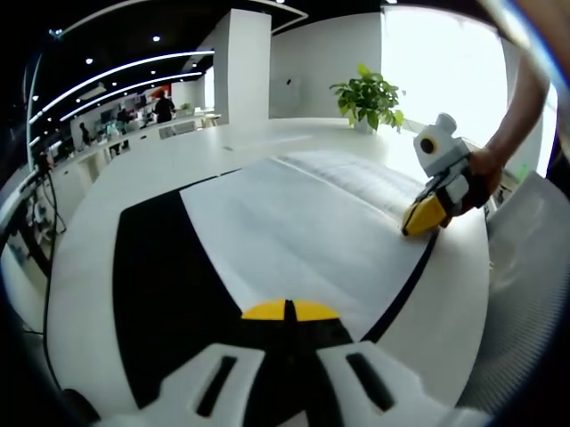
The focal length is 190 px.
Looking through the camera, the point at 172,162 is about 39.2 centimetres away.
In camera coordinates, the point at 397,74 has a depth of 162.5 centimetres.
As far as I can tell, the point at 335,149 is 44.0 centimetres from the camera.
